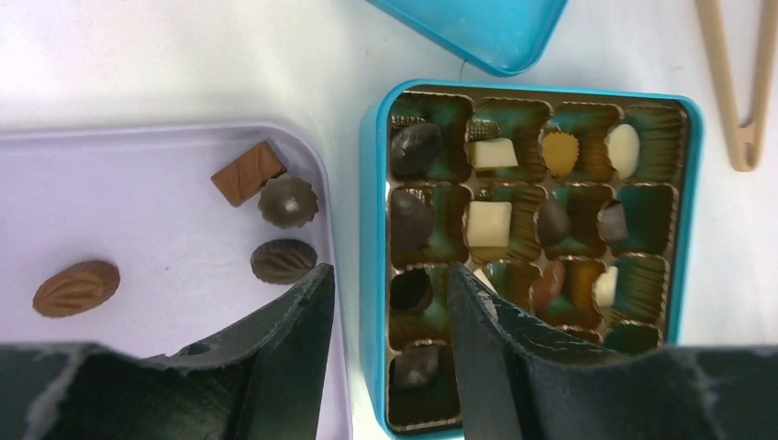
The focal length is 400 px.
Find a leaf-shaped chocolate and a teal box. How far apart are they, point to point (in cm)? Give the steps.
Leaf-shaped chocolate: pixel (283, 261), depth ≈ 21.6 cm
Teal box: pixel (372, 230), depth ≈ 19.6 cm
Offset in the image plane ≈ 5.2 cm
Depth offset = 21.6 − 19.6 = 2.0 cm
Total distance = √(offset in the image plane² + depth offset²) = √(5.2² + 2.0²) = 5.6 cm
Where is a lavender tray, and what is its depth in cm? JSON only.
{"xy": [138, 183], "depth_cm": 20.6}
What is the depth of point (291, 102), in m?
0.22
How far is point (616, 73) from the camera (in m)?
0.26
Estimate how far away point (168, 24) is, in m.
0.20
